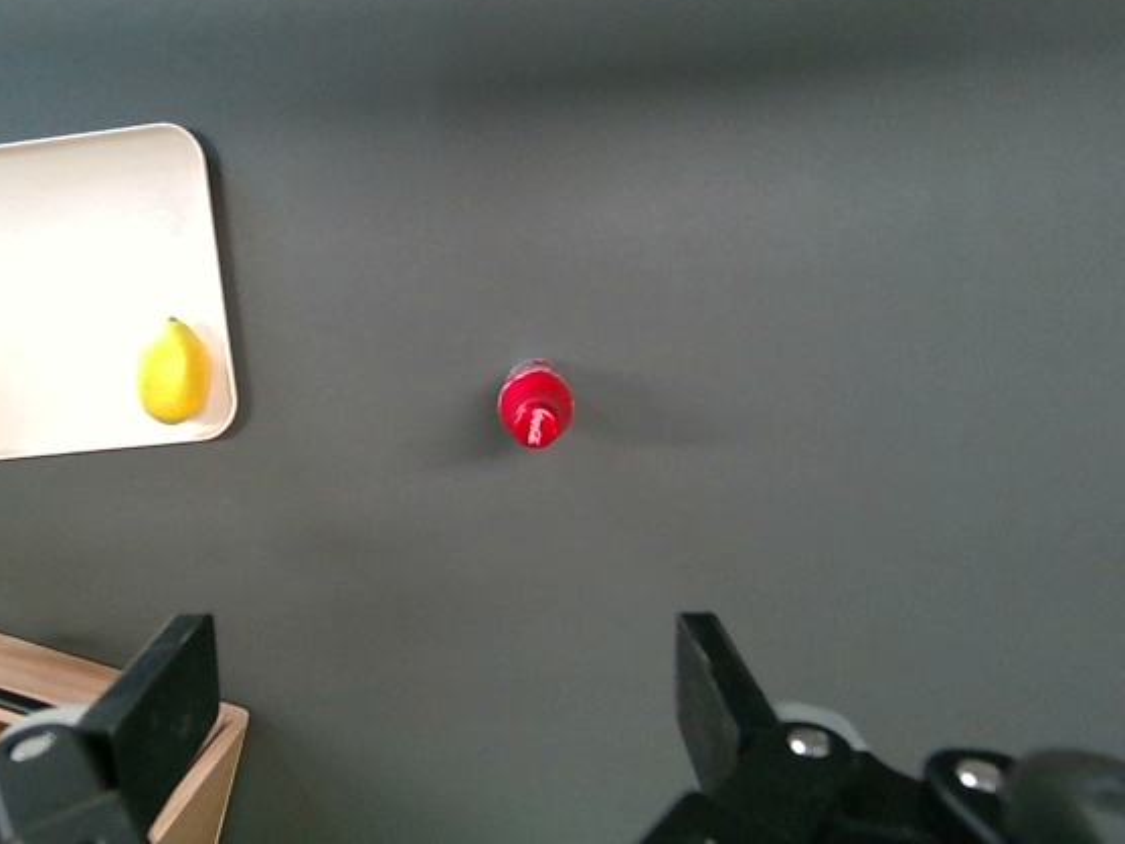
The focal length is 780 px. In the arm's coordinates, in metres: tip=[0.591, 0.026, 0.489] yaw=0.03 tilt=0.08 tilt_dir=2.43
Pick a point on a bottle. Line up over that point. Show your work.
Bottle: at (533, 403)
Where the gripper would land: (508, 397)
Offset right in the picture ≈ 0.016 m
Offset up in the picture ≈ 0.000 m
Picture right, in the arm's axes = (cos(yaw), sin(yaw)) = (cos(0.03), sin(0.03)) = (1.000, 0.030)
Picture up, in the arm's axes = (-sin(yaw), cos(yaw)) = (-0.030, 1.000)
Move = offset right × picture right + offset up × picture up = 0.016 × (1.000, 0.030) + 0.000 × (-0.030, 1.000) = (0.016, 0.000) m
Goal = tip + move = (0.591, 0.026) + (0.016, 0.000) = (0.607, 0.026) m
Length of the move = √(0.016² + 0.000²) = 0.016 m
Lined up to begin with (within 0.02 m)? 0.016 < 0.02, so yes
